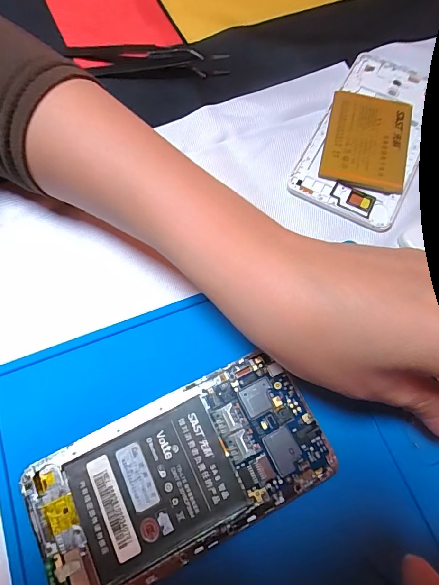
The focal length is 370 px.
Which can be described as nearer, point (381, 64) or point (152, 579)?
point (152, 579)

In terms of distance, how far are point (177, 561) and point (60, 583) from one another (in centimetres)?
5.1

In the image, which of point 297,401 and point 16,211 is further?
point 16,211

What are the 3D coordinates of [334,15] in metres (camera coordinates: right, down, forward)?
(0.096, -0.232, 0.310)

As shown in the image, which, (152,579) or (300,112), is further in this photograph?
(300,112)

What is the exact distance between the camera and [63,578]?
0.164 metres

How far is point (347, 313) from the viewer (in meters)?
0.134

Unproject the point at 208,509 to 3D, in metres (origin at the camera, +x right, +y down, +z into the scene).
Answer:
(-0.005, 0.103, 0.176)

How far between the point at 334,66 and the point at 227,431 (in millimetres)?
276

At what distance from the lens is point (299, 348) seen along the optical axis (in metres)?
0.141

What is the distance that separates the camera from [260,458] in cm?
18.0

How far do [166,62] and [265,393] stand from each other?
24.7 centimetres

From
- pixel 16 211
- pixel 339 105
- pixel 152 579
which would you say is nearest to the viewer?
pixel 152 579

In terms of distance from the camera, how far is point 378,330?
13.0 cm

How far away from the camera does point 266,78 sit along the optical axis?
27.4cm

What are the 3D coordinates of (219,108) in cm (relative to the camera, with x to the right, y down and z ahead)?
(0.0, -13.3, 26.8)

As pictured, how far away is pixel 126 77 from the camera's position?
0.909ft

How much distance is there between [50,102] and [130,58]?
0.478 ft

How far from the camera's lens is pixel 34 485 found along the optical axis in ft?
0.585

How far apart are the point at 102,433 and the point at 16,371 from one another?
59 millimetres

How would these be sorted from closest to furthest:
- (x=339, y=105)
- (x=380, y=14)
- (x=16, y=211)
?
(x=16, y=211), (x=339, y=105), (x=380, y=14)

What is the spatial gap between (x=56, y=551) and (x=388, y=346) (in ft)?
0.556

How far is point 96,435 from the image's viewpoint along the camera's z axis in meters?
0.185
